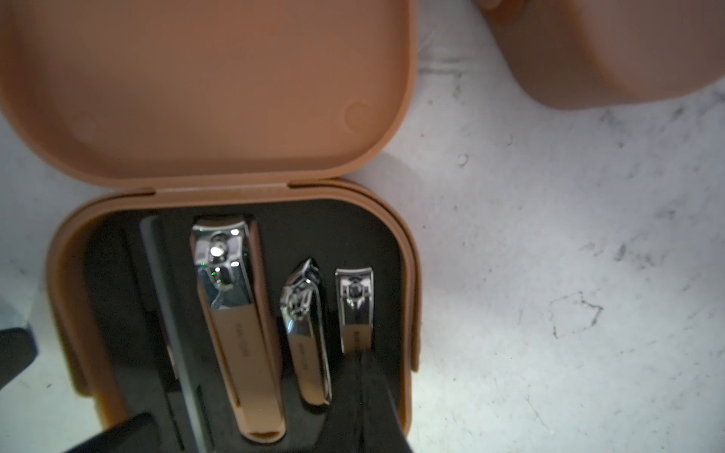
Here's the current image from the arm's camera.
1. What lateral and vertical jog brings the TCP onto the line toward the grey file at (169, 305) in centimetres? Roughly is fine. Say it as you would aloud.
six centimetres to the left, three centimetres up
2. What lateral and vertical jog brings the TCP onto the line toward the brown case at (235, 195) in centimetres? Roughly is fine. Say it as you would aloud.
three centimetres to the left, six centimetres up
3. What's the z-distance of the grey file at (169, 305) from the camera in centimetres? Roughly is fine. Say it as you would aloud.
eight centimetres
